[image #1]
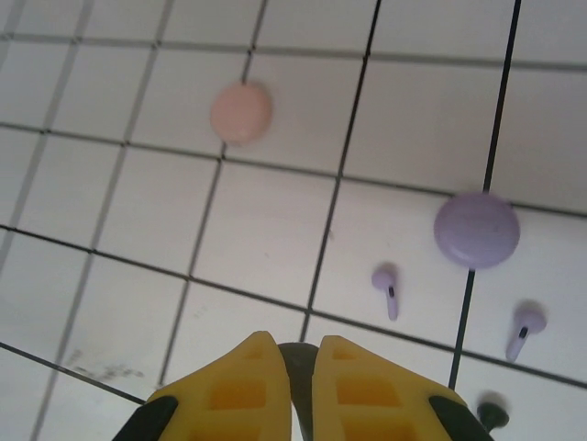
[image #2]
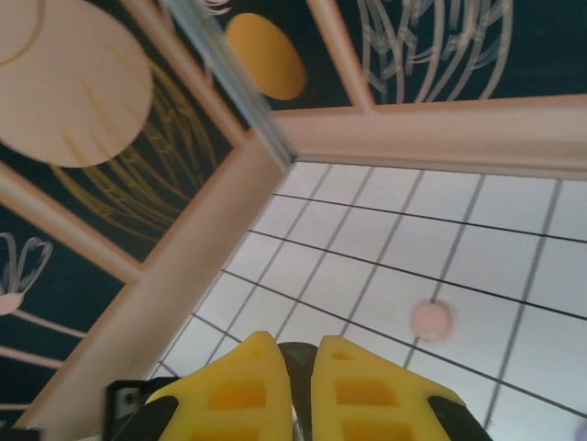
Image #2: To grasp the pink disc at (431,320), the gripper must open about 0.052 metres.
